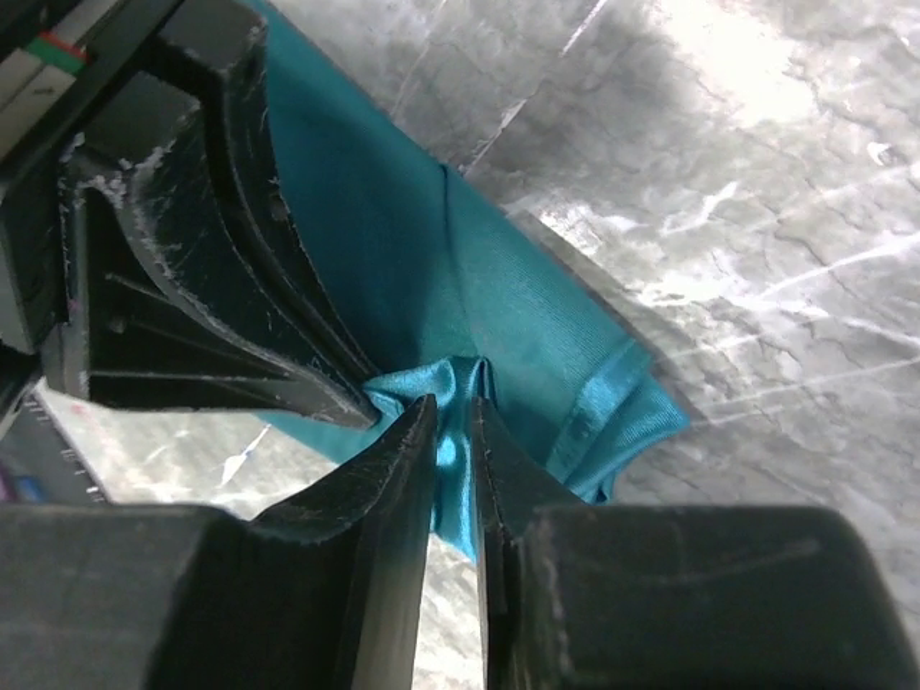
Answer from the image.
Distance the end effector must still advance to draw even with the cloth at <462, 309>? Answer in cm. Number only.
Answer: 3.0
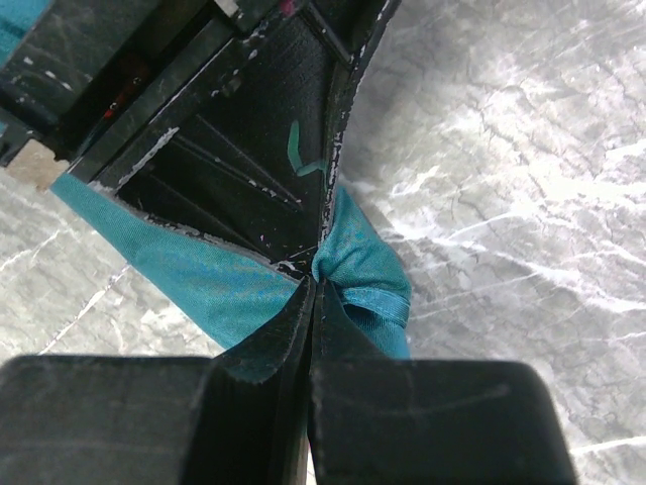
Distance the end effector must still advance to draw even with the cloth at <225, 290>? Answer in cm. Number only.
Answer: 0.7
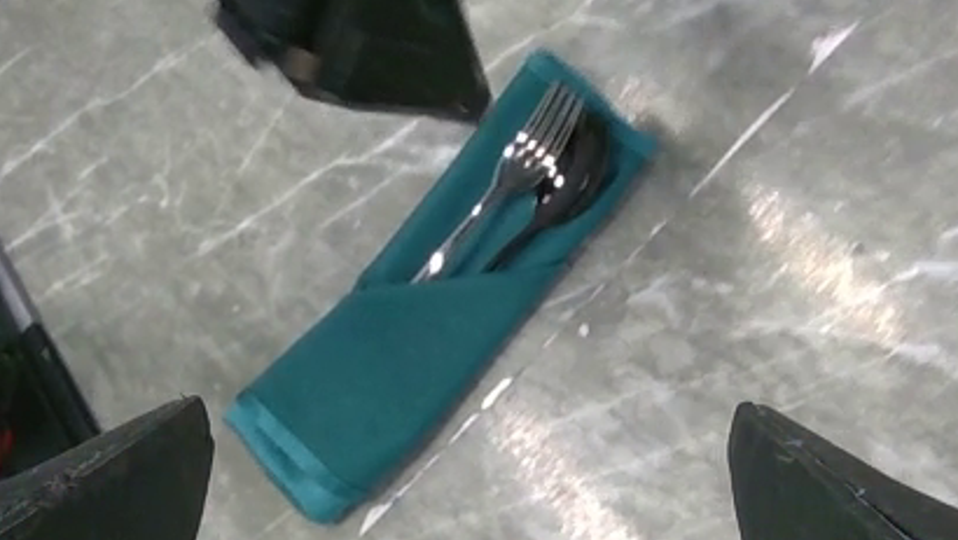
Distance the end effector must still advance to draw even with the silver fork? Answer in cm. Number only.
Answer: 24.9
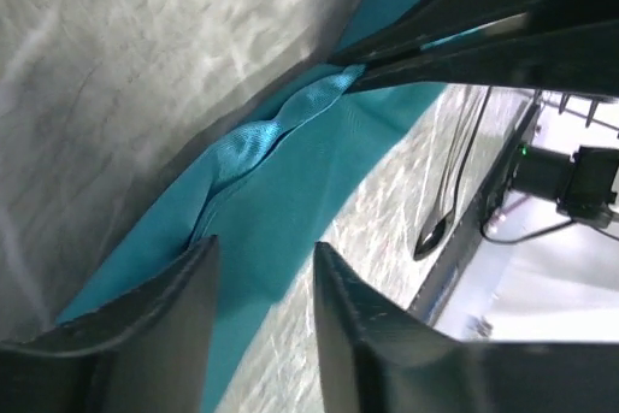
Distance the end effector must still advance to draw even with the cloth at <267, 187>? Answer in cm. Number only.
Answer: 3.8
